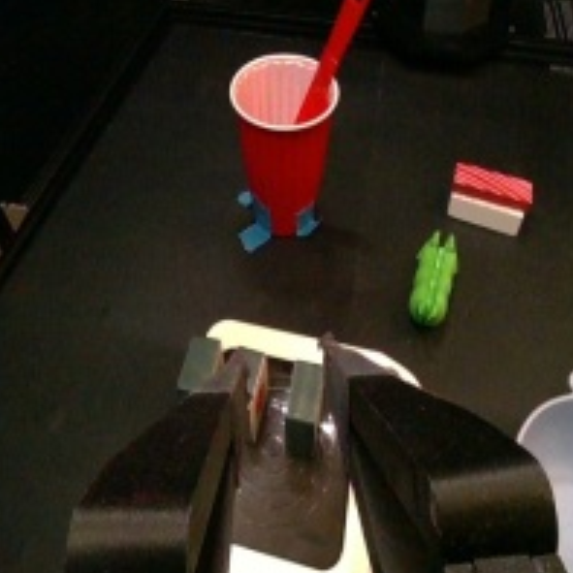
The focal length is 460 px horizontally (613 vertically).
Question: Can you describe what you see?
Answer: My black gripper is over a black tray with a pale yellow rim on a dark table, with a red cup holding a red utensil, a green toy-like object, a red and white block, and part of a pale rounded container nearby.

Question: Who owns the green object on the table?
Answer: I can't tell who owns it.

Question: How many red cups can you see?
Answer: I can see one red cup.

Question: Which of the spot at <551, 164> or the cup at <283, 135> is the shorter distance from the camera?
Answer: the cup at <283, 135>

